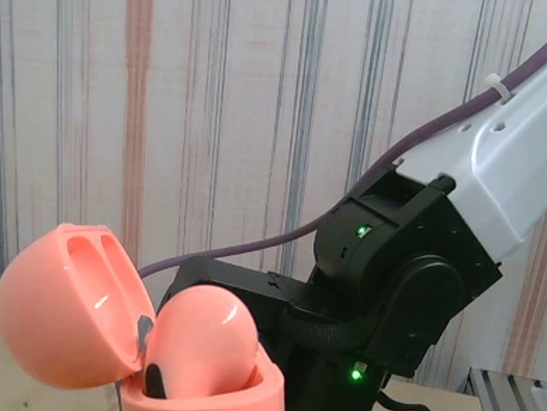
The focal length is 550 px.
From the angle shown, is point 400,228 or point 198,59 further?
point 198,59

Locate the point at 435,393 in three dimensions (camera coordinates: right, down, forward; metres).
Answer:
(0.186, 0.217, 0.644)

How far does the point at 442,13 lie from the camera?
2.144 feet

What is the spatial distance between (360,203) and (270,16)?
44.6 centimetres

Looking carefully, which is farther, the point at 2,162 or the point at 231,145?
the point at 2,162

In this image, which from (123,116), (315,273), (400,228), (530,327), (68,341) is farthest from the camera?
(123,116)

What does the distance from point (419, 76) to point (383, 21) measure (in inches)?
2.98

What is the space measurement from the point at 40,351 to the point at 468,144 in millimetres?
250

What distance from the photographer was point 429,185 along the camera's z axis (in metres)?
0.277

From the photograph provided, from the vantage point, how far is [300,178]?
714mm

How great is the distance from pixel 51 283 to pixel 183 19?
68.8cm

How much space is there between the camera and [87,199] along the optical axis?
2.539 ft

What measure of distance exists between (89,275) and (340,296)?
0.226 meters

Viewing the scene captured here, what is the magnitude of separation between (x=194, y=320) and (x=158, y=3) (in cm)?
70.6

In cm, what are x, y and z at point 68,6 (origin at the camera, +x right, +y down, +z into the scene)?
(-27.6, -26.8, 72.7)

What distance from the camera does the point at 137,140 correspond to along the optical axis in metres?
0.745

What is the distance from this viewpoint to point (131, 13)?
0.714 metres

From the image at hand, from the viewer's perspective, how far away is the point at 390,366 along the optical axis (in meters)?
0.268

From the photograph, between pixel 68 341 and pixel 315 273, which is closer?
pixel 68 341

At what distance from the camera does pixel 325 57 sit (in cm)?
68.3

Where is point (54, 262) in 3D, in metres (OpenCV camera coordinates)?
(-0.029, 0.007, 0.069)

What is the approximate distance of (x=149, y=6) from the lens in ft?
2.326

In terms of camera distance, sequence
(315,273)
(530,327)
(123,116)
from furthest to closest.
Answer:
(123,116) → (530,327) → (315,273)
